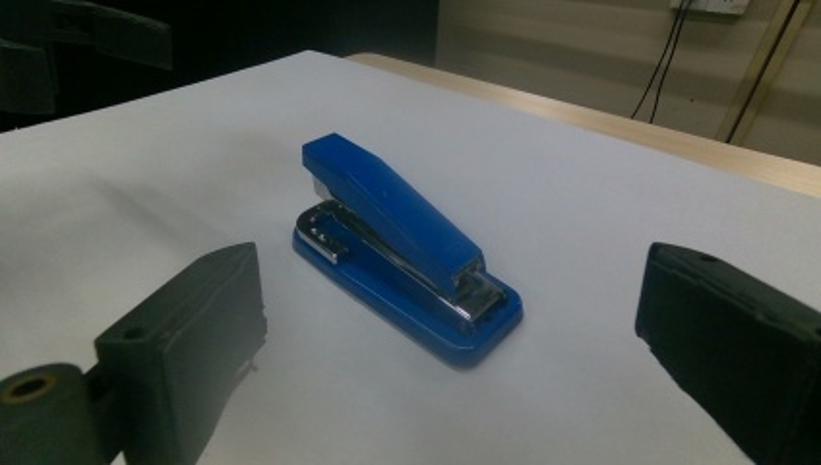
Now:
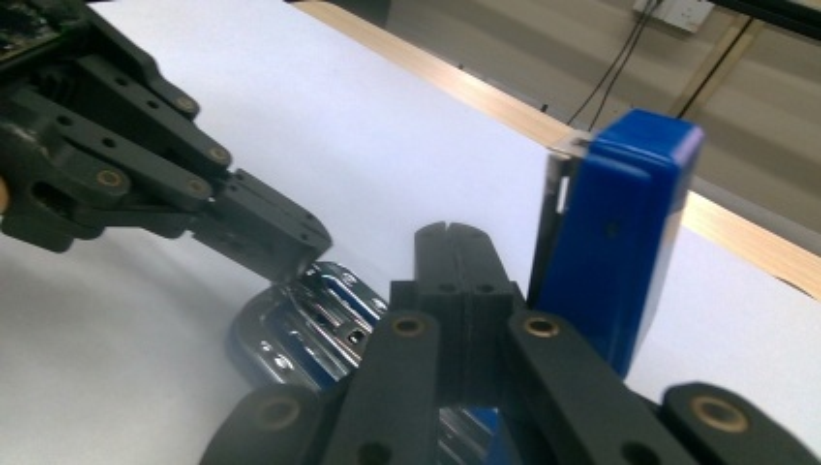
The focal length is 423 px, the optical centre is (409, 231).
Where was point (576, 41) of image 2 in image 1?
[617, 50]
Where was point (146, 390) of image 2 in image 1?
hidden
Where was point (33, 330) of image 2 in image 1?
[182, 241]
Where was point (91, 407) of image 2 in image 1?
hidden
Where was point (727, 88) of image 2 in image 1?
[794, 60]
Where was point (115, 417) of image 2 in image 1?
hidden
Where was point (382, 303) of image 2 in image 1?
hidden
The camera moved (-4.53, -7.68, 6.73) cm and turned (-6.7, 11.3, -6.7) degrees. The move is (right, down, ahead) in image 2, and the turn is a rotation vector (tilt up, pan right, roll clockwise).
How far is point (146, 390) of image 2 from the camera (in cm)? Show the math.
Match in image 1: hidden, so can't triangulate
Depth ≈ 14.6 cm
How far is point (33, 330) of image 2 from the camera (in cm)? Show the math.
Match in image 1: (182, 241)
Lens distortion: small
With the camera's turn undone = (182, 241) rotated by (6.7, -11.3, 6.7) degrees = (61, 153)
Parallax in y = 153 − 330 = -177 px
Pixels from centre = 153 − 231 = -78 px
Depth = (focal length × move down − pixels from centre × move ahead) ÷ parallax = (423 × (-7.68) − (-78) × 6.73) ÷ (-177) = (-3248.64 − (-524.94)) ÷ (-177) = -2723.7 ÷ (-177) = 15.4 cm
